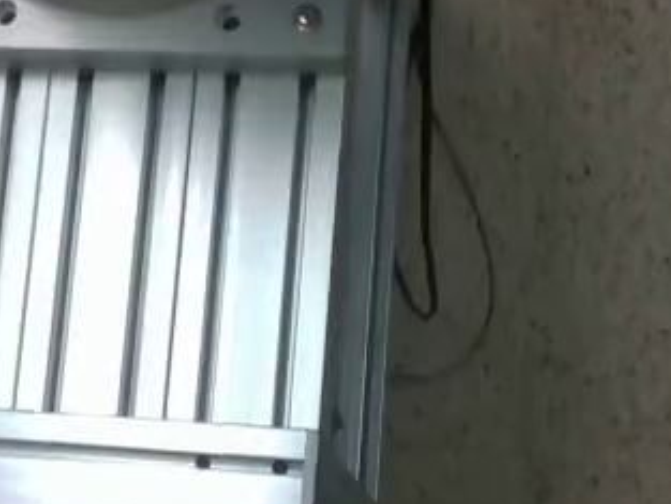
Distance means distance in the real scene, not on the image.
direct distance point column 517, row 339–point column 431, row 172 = 0.2m
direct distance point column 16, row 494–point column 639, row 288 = 0.9m
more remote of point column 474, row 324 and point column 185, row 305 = Point column 474, row 324
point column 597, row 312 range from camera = 1.3m
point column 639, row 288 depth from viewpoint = 1.3m
